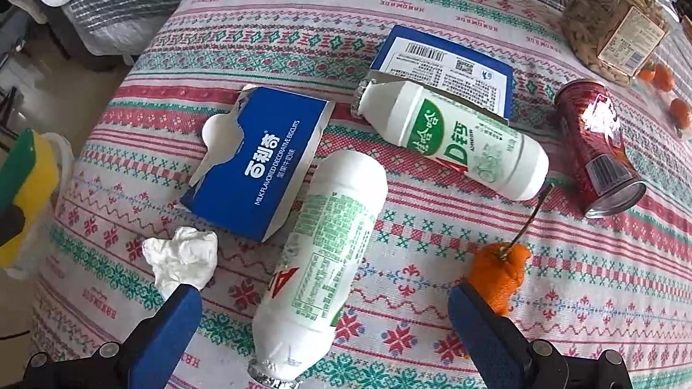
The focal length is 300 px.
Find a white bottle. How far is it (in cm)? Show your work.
Location: (324, 248)
Endpoints: (281, 257), (352, 284)
Span in pixels = √((352 - 281)² + (284 - 257)²) = 76 px
Physical span ≈ 3.3 cm
Depth = focal length · physical span / span in pixels = 300 · 3.3 / 76 = 13.0 cm
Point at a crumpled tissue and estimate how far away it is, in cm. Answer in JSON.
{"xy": [184, 256], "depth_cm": 14.3}
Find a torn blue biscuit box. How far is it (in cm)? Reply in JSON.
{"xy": [266, 162], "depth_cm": 15.6}
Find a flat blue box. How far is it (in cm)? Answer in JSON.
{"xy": [445, 65], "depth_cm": 15.9}
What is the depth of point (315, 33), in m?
0.216
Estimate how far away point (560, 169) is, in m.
0.152
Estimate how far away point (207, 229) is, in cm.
16.6
